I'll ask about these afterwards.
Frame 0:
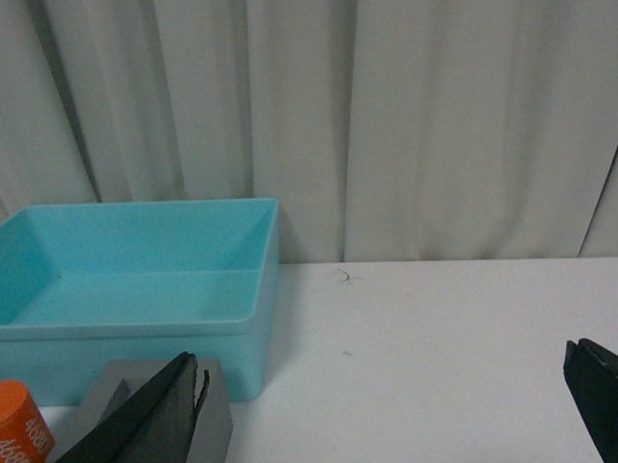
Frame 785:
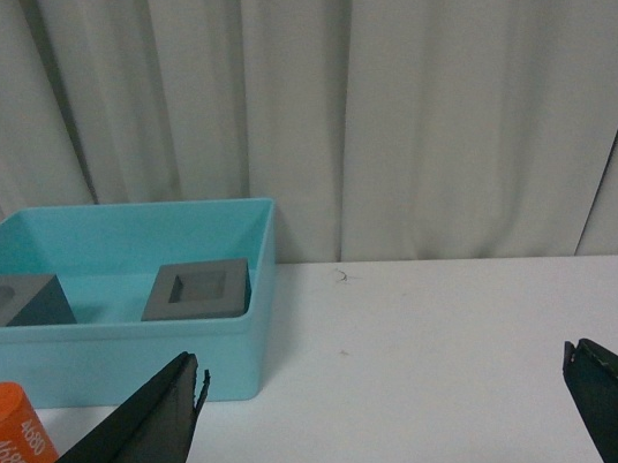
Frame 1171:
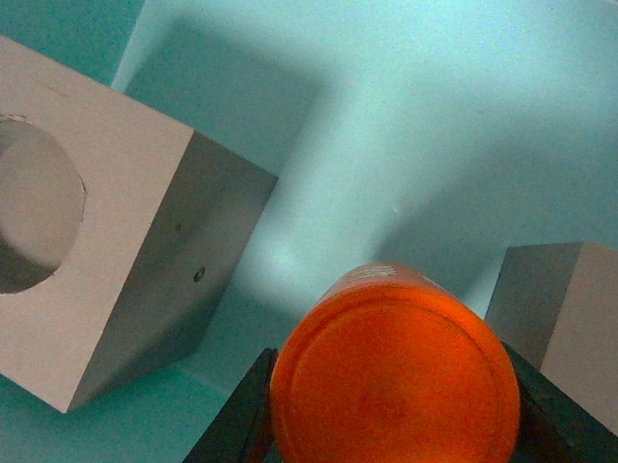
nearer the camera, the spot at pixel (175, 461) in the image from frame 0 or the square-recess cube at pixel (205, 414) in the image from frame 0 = The spot at pixel (175, 461) in the image from frame 0
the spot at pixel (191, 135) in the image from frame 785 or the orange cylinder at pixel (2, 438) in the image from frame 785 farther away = The spot at pixel (191, 135) in the image from frame 785
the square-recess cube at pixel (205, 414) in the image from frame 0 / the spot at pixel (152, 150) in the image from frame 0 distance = 340 mm
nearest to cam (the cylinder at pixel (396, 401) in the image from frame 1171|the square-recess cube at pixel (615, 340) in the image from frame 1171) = The cylinder
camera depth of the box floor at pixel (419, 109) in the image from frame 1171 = 200 mm
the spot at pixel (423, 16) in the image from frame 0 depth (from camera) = 451 mm
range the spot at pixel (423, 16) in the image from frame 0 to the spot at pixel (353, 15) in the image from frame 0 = 71 mm
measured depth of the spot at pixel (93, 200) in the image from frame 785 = 603 mm
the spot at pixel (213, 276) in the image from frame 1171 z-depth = 189 mm
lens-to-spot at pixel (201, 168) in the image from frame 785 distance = 556 mm
